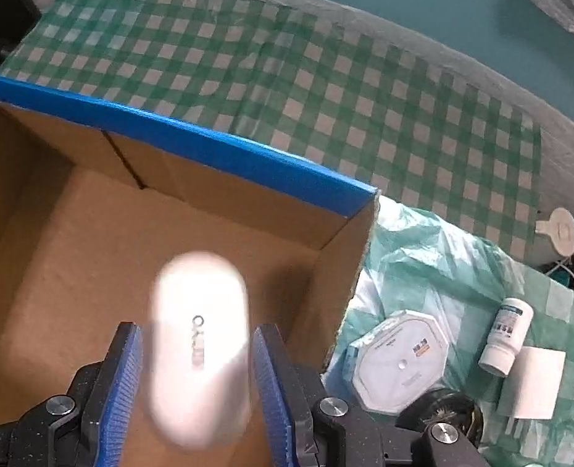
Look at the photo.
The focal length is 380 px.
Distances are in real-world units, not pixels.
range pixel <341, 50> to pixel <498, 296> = 0.575 m
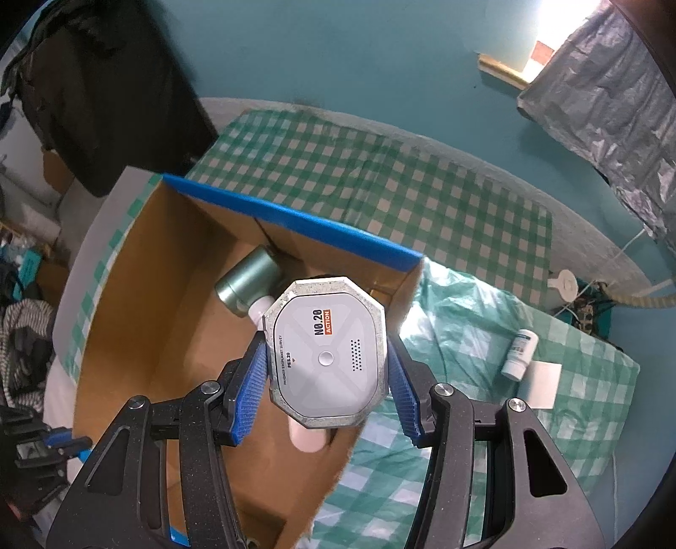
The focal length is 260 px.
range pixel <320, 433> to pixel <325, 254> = 0.152 m
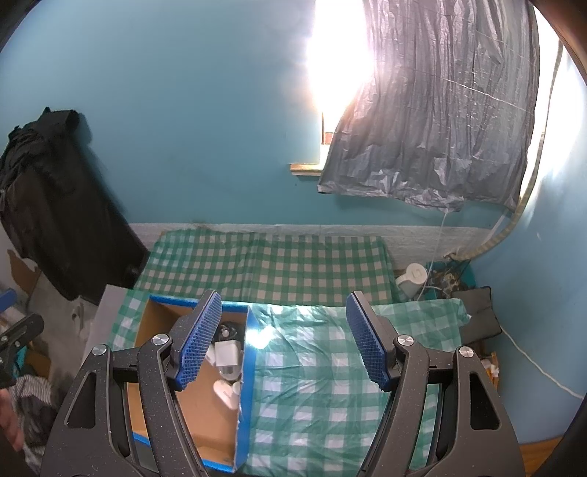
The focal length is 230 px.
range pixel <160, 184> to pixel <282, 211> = 0.571 m
